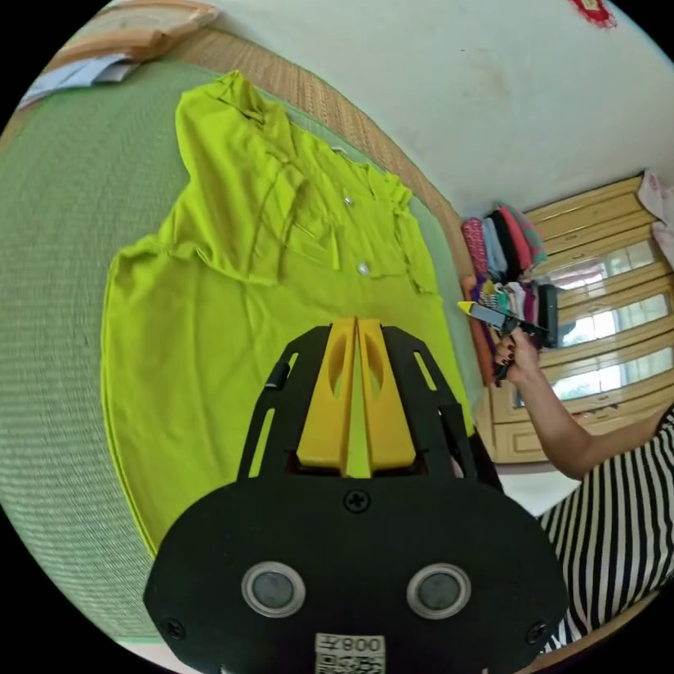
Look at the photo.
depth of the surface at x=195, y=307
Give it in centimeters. 21 centimeters
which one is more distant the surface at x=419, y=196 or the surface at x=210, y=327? The surface at x=419, y=196
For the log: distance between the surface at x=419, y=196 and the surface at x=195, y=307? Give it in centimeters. 108 centimeters
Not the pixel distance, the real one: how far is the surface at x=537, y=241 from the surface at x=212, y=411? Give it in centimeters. 203 centimeters
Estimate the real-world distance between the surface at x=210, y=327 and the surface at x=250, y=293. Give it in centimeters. 6 centimeters
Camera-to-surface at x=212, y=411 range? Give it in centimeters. 20 centimeters
